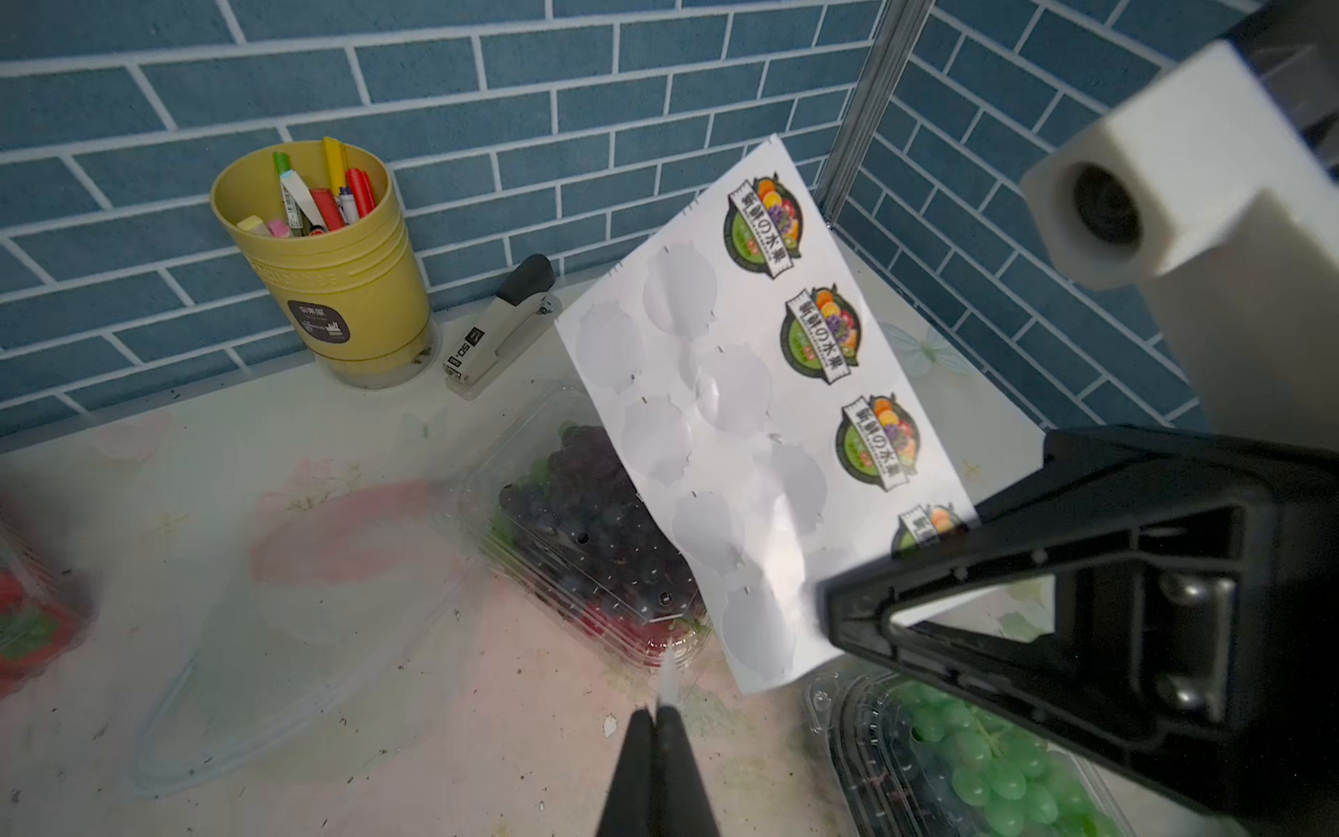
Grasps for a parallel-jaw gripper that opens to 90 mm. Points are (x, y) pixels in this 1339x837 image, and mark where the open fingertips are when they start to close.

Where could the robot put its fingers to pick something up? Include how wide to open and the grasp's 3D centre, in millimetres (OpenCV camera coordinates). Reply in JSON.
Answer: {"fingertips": [[487, 293], [540, 335]], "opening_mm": 77, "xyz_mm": [-142, -125, 470]}

